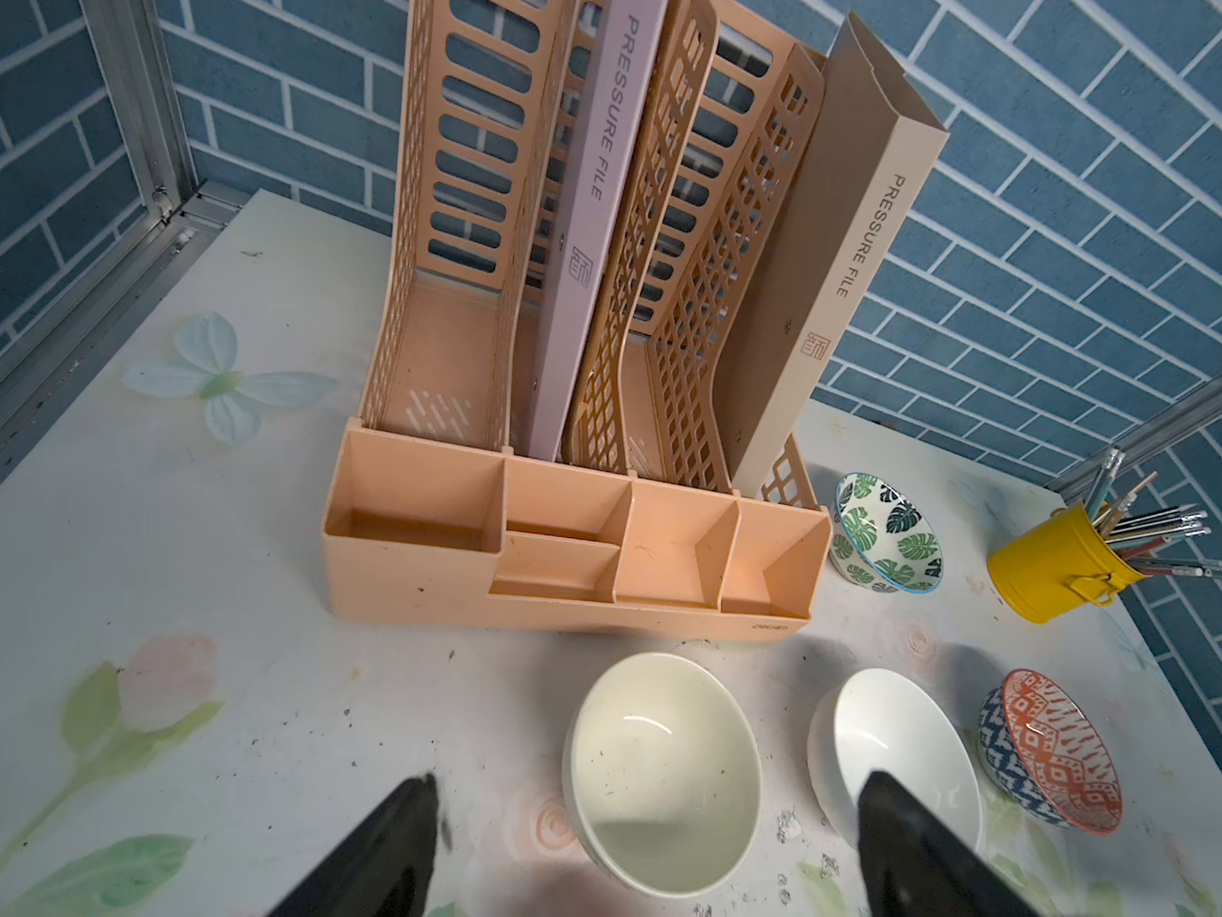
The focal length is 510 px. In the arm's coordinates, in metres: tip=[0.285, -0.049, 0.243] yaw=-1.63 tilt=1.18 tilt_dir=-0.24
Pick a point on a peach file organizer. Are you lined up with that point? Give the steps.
Peach file organizer: at (603, 565)
Where the gripper would land if it went straight down: (462, 866)
Error right in the picture: about 0.052 m
Error up in the picture: about 0.153 m
Picture right, in the arm's axes = (cos(yaw), sin(yaw)) = (cos(-1.63), sin(-1.63)) = (-0.059, -0.998)
Picture up, in the arm's axes = (-sin(yaw), cos(yaw)) = (0.998, -0.059)
Move = error right * picture right + error up * picture up = 0.052 * (-0.059, -0.998) + 0.153 * (0.998, -0.059) = (0.150, -0.061) m
New position = tip + move = (0.285, -0.049) + (0.150, -0.061) = (0.435, -0.110) m
Length of the move = sqrt(0.150^2 + (-0.061)^2) = 0.162 m
Lined up (within 0.02 m)? 0.162 >= 0.02, so no
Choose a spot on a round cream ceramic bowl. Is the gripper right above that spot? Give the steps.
Round cream ceramic bowl: at (878, 727)
Where the gripper would land if it went straight down: (462, 866)
Error right in the picture: about 0.272 m
Error up in the picture: about 0.082 m
Picture right, in the arm's axes = (cos(yaw), sin(yaw)) = (cos(-1.63), sin(-1.63)) = (-0.059, -0.998)
Picture up, in the arm's axes = (-sin(yaw), cos(yaw)) = (0.998, -0.059)
Move = error right * picture right + error up * picture up = 0.272 * (-0.059, -0.998) + 0.082 * (0.998, -0.059) = (0.066, -0.276) m
New position = tip + move = (0.285, -0.049) + (0.066, -0.276) = (0.351, -0.325) m
Length of the move = sqrt(0.066^2 + (-0.276)^2) = 0.284 m
Lined up (within 0.02 m)? 0.284 >= 0.02, so no
